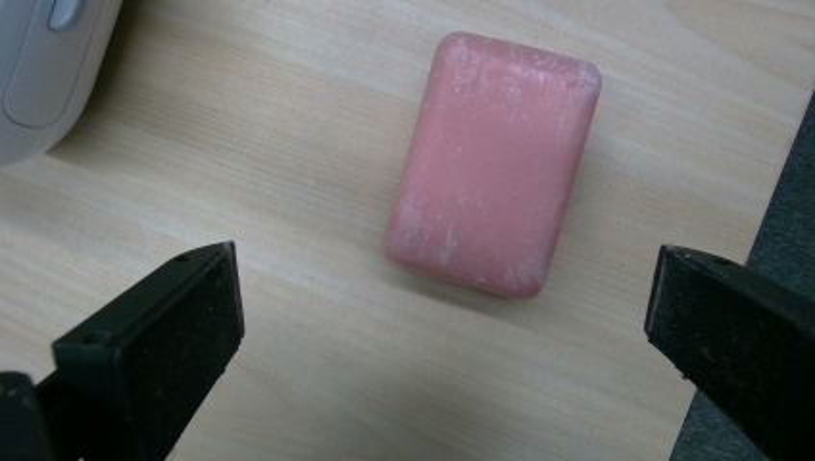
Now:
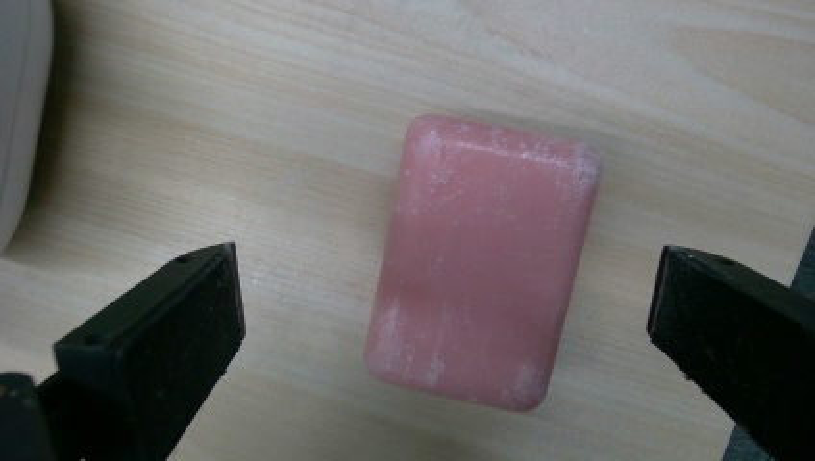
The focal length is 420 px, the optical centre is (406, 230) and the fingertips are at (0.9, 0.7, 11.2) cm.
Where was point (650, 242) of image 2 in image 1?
[641, 173]
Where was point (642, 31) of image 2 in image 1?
out of view
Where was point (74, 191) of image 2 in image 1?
[128, 99]
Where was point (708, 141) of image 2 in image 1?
[693, 86]
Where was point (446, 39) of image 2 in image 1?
out of view
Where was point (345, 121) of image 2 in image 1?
[380, 52]
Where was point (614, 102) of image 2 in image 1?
[614, 48]
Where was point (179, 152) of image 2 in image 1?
[229, 71]
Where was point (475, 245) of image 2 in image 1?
[490, 137]
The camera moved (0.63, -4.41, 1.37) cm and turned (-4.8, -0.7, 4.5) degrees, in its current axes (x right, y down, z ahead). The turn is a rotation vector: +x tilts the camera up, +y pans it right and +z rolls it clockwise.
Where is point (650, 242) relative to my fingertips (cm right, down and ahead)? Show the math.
In image 1: (641, 173)
Lens distortion: small
Without the rotation = (641, 173) rotated by (4.8, 0.7, -4.5) degrees = (645, 117)
Disparity in y = 117 - 242 = -125 px
Pixels from centre = 117 - 230 = -113 px
Depth = (focal length × move down - pixels from centre × move ahead) / disparity = (420 × (-4.41) - (-113) × 1.37) / (-125) = (-1852.2 - (-154.81)) / (-125) = -1697.39 / (-125) = 13.6 cm
Right of the camera = (x - centre x) × depth / focal length = (650 - 406) × 13.6 / 420 = 7.9 cm
Down from the camera = (y - centre y) × depth / focal length = (242 - 230) × 13.6 / 420 = 0.4 cm
Offset = (right, down, depth) - fingertips = (7.9, 0.4, 13.6) - (0.9, 0.7, 11.2) = (7.0, -0.3, 2.4) cm
Would closing now pinch that exact spot? no
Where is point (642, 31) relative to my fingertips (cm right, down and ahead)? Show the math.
In image 1: out of view, so can't triangulate
Depth ≈ 12.8 cm
Right of the camera = (x - centre x) × depth / focal length = (642 - 406) × 12.8 / 420 = 7.2 cm
Down from the camera = (y - centre y) × depth / focal length = (31 - 230) × 12.8 / 420 = -6.1 cm
Offset = (right, down, depth) - fingertips = (7.2, -6.1, 12.8) - (0.9, 0.7, 11.2) = (6.3, -6.8, 1.6) cm
Would closing now pinch that exact spot? no
